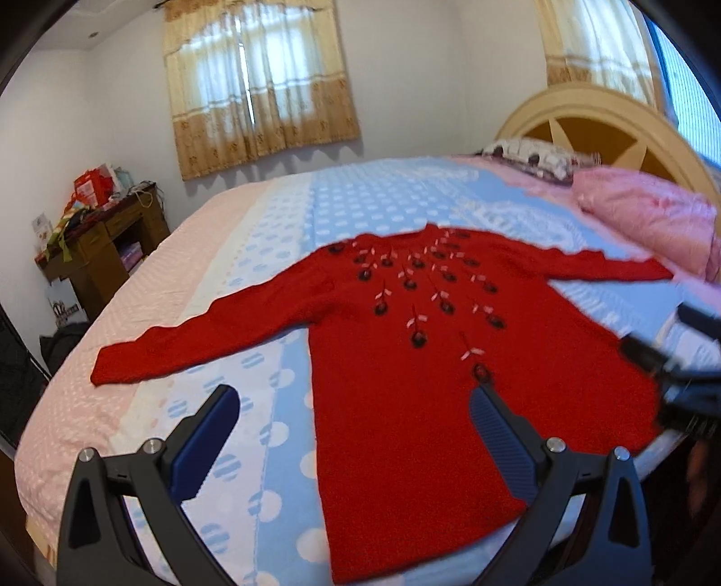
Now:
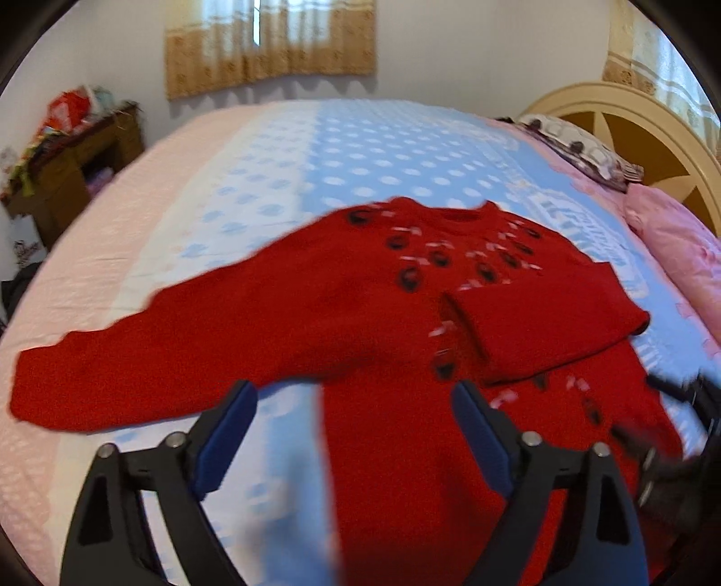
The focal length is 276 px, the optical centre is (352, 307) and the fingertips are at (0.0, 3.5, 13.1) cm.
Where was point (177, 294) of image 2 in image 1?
[226, 300]
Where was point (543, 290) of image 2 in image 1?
[463, 266]
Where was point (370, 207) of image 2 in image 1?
[342, 242]
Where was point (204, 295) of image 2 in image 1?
[244, 299]
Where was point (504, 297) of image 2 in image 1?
[432, 275]
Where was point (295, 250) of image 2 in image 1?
[296, 272]
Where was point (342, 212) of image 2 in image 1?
[325, 248]
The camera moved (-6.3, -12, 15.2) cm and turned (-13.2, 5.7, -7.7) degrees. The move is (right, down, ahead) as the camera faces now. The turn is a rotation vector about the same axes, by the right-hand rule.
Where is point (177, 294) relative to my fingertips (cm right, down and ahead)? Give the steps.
In image 1: (226, 300)
Lens distortion: significant, but it mostly cancels in the depth
With the camera's turn undone = (226, 300) rotated by (13.2, -5.7, 7.7) degrees = (192, 212)
Parallax in y = 212 − 294 = -82 px
Pixels from centre = 212 − 307 = -95 px
Depth = (focal length × move down − pixels from centre × move ahead) / parallax = (276 × (-12) − (-95) × 15.2) / (-82) = (-3312 − (-1444)) / (-82) = -1868 / (-82) = 22.8 cm
Right of the camera ≈ -16.9 cm
Down from the camera ≈ -1.2 cm
From the fingertips = (right, down, depth) − fingertips = (-16.9, -1.2, 22.8) − (0.0, 3.5, 13.1) = (-16.9, -4.7, 9.7) cm
If I closed now, would that point be between the fingertips? no
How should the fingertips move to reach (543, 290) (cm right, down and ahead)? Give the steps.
In image 1: (463, 266)
Lens distortion: too large to triangulate
Depth by eye ≈ 24.3 cm
Right of the camera ≈ 20.4 cm
Down from the camera ≈ -1.8 cm
From the fingertips = (right, down, depth) − fingertips = (20.4, -1.8, 24.3) − (0.0, 3.5, 13.1) = (20.4, -5.3, 11.2) cm
If I closed now, would that point be between the fingertips? no
